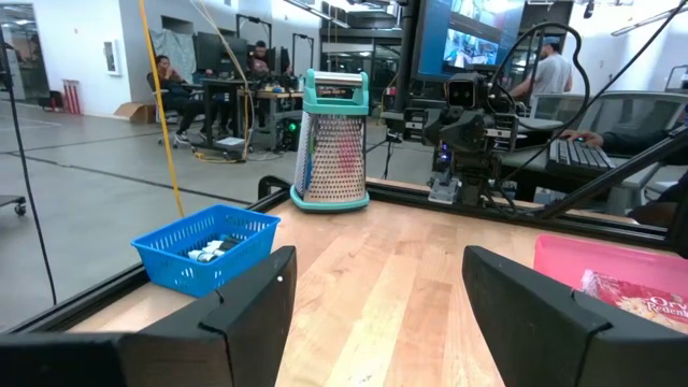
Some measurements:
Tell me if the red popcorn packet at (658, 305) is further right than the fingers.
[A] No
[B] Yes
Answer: B
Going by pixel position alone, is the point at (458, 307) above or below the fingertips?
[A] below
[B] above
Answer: A
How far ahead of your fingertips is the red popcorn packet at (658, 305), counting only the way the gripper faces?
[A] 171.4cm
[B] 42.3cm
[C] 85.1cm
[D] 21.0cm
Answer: D
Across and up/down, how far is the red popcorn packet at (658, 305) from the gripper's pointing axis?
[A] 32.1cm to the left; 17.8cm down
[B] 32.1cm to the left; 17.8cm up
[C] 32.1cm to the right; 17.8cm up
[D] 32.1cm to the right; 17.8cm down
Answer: D
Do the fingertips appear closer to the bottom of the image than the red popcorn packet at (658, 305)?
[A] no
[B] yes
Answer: A
